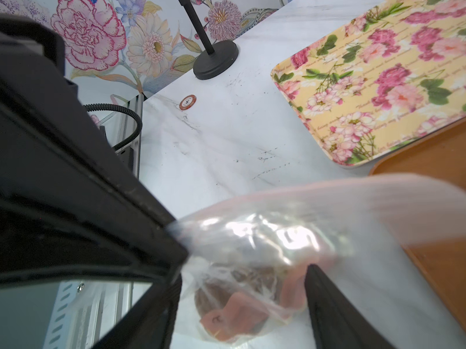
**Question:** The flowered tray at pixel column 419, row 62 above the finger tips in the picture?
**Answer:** Yes

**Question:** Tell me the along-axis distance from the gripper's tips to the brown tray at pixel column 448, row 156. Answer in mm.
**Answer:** 92 mm

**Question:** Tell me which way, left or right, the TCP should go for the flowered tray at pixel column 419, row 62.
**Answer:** Right

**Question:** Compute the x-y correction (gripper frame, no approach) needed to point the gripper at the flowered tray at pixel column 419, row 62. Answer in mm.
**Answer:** Right 203 mm, up 88 mm

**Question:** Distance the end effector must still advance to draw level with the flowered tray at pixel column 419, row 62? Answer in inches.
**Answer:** 7.6 in

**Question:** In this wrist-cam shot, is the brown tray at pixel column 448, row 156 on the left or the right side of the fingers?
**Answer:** Right

